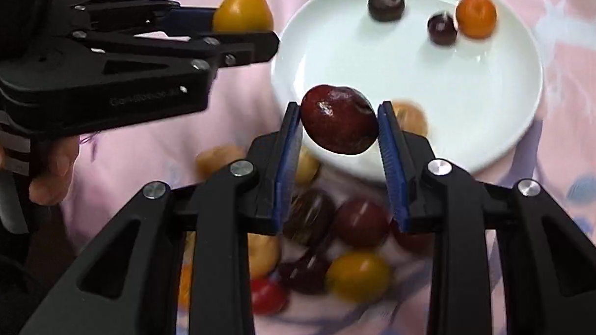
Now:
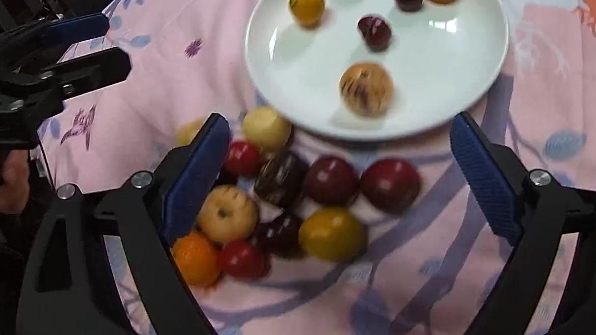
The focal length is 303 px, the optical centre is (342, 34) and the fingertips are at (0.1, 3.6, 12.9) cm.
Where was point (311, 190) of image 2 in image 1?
[341, 231]
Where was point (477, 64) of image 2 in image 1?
[512, 106]
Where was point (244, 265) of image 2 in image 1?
[263, 302]
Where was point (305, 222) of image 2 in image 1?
[334, 263]
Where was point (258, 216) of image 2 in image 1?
[280, 255]
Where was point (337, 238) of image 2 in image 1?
[367, 281]
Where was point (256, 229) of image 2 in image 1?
[276, 267]
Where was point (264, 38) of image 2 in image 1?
[291, 65]
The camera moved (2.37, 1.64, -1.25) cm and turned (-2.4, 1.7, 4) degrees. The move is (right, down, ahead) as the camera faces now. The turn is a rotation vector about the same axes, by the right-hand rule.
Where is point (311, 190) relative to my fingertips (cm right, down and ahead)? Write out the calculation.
Same point in image 1: (341, 231)
Lens distortion: too large to triangulate
Estimated depth ≈ 18.3 cm
Right of the camera ≈ -2.1 cm
Down from the camera ≈ 10.4 cm
Offset = (right, down, depth) - fingertips = (-2.1, 10.4, 18.3) - (0.1, 3.6, 12.9) = (-2.2, 6.8, 5.4) cm
Between the fingers? no
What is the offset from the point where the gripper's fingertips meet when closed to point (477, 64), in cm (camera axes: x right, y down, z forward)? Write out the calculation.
Same point in image 1: (512, 106)
Lens distortion: too large to triangulate
Estimated depth ≈ 24.6 cm
Right of the camera ≈ 11.9 cm
Down from the camera ≈ 2.6 cm
Offset = (right, down, depth) - fingertips = (11.9, 2.6, 24.6) - (0.1, 3.6, 12.9) = (11.8, -1.0, 11.7) cm
Between the fingers? no
